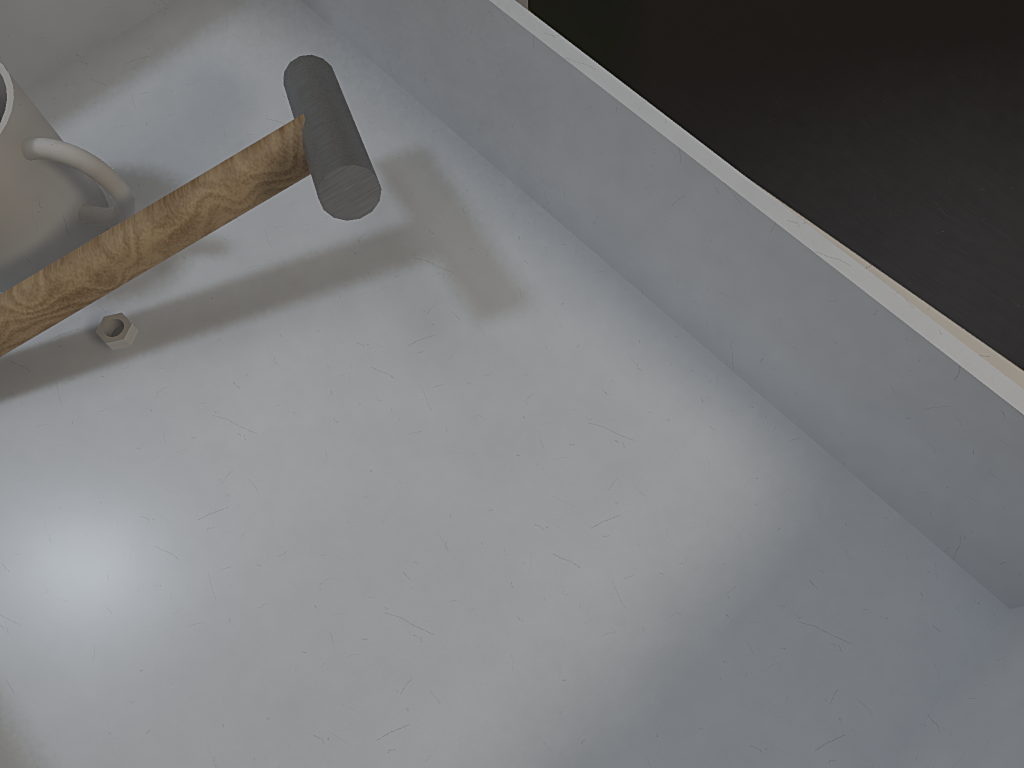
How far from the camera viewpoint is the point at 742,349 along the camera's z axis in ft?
1.28

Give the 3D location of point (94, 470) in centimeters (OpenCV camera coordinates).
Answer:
(-20.6, 4.3, 39.3)

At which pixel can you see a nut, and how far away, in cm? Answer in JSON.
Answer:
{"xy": [111, 326], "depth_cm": 41.9}

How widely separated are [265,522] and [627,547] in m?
0.17

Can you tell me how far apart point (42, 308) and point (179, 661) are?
0.18 metres

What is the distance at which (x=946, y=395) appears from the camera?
30.0cm

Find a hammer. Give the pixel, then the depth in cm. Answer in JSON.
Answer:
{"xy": [210, 204], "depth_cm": 36.8}

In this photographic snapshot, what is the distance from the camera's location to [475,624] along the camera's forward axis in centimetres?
36.4

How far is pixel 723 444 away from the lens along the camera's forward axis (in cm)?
39.6

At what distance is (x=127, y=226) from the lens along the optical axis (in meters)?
0.37

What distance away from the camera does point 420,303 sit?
0.43 m

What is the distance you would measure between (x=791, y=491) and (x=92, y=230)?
1.283 ft

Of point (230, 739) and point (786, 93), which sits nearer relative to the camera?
point (230, 739)

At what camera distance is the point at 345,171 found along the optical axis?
0.33 metres

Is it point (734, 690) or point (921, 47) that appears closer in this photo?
point (734, 690)

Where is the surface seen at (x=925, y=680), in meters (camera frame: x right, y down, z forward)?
(0.184, 0.132, 0.353)

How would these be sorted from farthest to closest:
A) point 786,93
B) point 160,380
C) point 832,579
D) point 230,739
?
point 786,93 > point 160,380 > point 832,579 > point 230,739

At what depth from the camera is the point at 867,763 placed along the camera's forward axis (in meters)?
0.34

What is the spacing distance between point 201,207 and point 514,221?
0.543ft
